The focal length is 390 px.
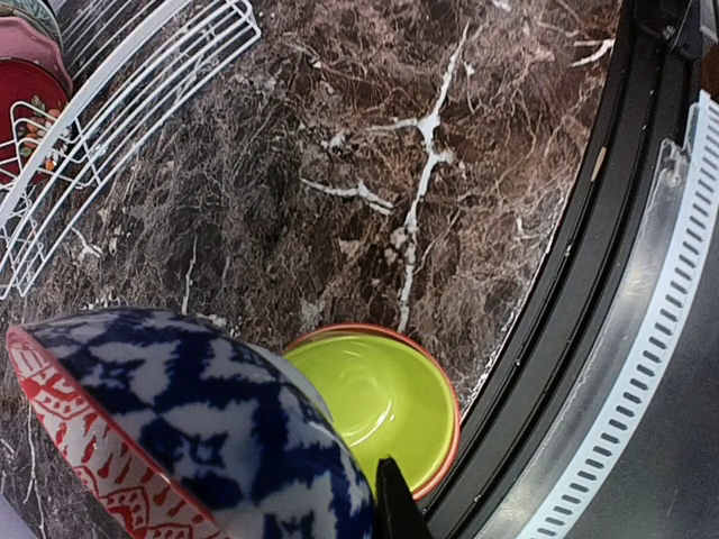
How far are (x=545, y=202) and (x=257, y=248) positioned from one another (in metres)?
0.208

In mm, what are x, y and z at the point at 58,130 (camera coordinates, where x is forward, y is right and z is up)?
(196, -195, 94)

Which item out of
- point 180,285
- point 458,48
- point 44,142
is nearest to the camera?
point 44,142

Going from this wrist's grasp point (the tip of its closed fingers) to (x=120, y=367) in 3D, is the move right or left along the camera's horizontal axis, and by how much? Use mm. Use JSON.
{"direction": "left", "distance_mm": 40}

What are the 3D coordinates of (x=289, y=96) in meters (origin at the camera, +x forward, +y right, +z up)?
(0.281, -0.048, 0.138)

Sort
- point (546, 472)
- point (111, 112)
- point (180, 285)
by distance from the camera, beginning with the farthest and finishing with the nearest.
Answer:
point (111, 112) → point (180, 285) → point (546, 472)

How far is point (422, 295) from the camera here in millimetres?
253

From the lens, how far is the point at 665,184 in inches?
8.44

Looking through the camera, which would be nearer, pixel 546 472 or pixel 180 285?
pixel 546 472

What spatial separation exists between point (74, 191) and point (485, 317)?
40.4cm

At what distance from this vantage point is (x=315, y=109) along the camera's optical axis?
0.275 m

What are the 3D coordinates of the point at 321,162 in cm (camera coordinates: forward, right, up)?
(27.2, -2.0, 7.9)

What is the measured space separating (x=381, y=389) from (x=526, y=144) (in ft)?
0.626

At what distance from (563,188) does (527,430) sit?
17.0cm

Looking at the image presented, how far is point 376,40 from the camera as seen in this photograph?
10.57 inches

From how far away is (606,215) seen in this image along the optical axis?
8.96 inches

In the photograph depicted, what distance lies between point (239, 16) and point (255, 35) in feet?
0.121

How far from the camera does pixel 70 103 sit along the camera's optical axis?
0.628 ft

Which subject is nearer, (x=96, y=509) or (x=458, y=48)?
(x=458, y=48)

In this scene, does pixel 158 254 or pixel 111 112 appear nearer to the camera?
pixel 158 254

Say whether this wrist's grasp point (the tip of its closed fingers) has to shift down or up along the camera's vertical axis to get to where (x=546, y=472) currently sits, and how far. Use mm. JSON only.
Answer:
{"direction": "down", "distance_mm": 90}

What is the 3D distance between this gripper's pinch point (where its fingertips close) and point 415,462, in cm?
12.1

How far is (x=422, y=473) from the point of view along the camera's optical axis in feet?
0.622

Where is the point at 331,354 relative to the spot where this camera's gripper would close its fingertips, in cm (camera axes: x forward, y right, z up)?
(10.5, -1.2, 1.1)

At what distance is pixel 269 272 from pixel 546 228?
0.198 m

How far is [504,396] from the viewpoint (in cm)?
23.8

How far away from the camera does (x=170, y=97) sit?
1.004 ft
